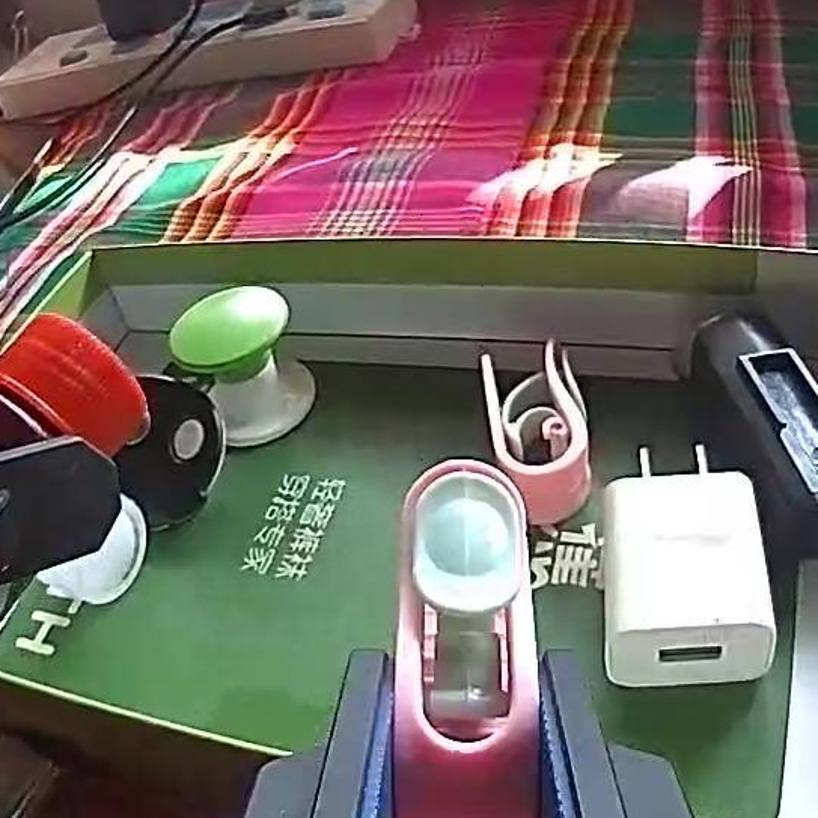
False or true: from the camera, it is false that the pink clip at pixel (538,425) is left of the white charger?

false

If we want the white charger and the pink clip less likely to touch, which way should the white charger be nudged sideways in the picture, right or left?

right

